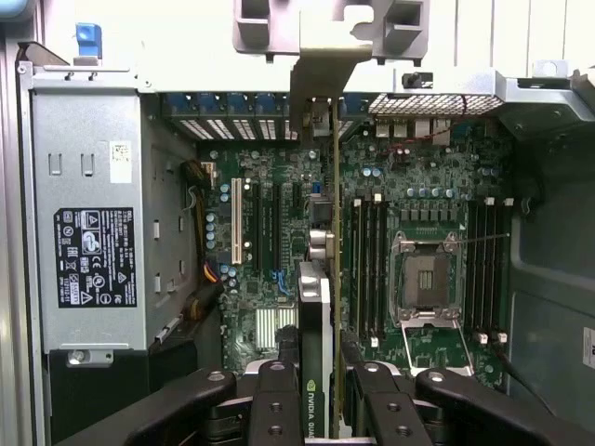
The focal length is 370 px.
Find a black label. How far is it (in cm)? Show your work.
Location: (96, 276)
Edges: (93, 208), (96, 306)
Size in pixels = sqrt((96 - 93)^2 + (306 - 208)^2) = 98 px
True size: about 6.3 cm
Distance from the camera = focal length * true size / size in pixels = 370 * 6.3 / 98 = 23.8 cm
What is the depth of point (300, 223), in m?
0.380
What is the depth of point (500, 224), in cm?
38.3
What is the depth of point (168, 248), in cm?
28.8
